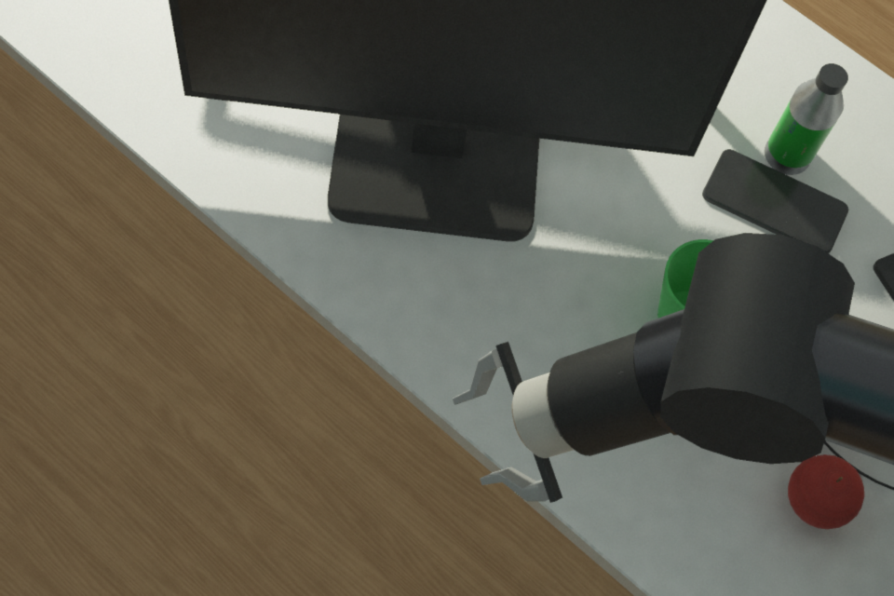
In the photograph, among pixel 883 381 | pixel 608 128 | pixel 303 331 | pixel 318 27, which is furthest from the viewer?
pixel 303 331

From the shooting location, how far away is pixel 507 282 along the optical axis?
1.376 meters

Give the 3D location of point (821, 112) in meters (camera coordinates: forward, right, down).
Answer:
(1.361, 0.386, -0.191)

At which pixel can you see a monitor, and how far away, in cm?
(464,84), 128.6 cm

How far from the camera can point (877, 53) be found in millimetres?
2490

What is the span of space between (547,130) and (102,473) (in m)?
1.018

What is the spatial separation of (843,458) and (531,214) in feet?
1.320

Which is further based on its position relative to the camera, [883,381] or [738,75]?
[738,75]

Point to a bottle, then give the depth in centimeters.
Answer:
(806, 121), 137.4 centimeters

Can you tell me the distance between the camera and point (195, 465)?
203.5cm

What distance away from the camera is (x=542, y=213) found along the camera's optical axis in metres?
1.415

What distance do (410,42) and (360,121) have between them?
215mm

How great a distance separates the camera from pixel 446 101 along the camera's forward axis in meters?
1.314

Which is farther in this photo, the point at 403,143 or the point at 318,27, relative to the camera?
the point at 403,143

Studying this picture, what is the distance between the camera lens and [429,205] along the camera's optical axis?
4.584 ft

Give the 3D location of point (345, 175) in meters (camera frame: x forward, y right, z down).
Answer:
(1.405, -0.108, -0.130)

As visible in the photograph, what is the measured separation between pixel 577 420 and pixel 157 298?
53.77 inches

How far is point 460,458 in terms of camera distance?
207.4cm

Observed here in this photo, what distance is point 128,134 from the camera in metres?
1.417
